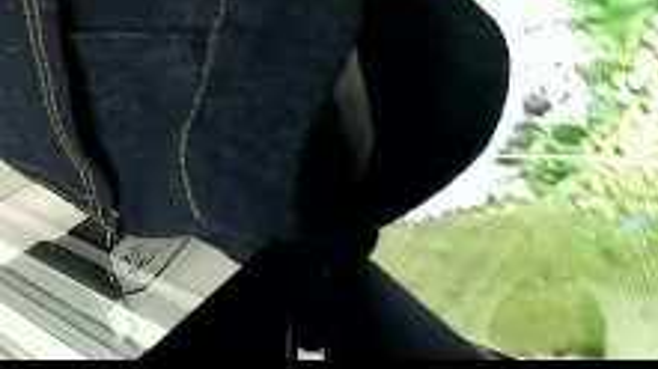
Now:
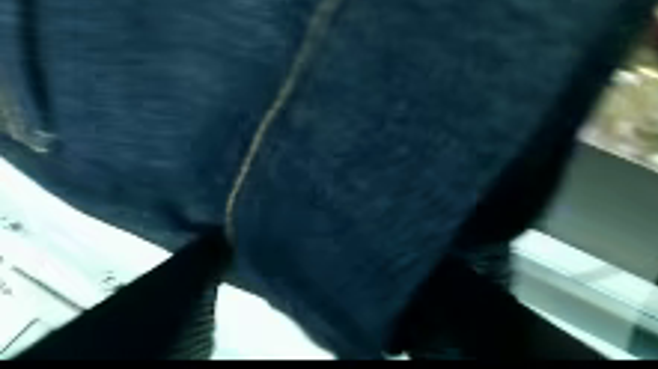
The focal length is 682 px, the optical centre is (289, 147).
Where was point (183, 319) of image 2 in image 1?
on the gripper
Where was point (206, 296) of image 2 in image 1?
on the gripper
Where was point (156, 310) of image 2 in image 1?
on the gripper
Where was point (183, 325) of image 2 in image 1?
on the gripper
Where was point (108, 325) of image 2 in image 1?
on the gripper
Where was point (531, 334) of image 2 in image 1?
on the gripper
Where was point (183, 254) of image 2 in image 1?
on the gripper
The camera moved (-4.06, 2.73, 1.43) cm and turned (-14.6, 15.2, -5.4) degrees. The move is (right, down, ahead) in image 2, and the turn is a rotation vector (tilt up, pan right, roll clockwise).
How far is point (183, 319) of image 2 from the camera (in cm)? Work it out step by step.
In image 1: it moves with the camera, so can't triangulate
Estimated depth ≈ 14.8 cm
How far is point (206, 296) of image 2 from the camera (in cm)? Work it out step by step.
In image 1: it moves with the camera, so can't triangulate
Estimated depth ≈ 16.6 cm
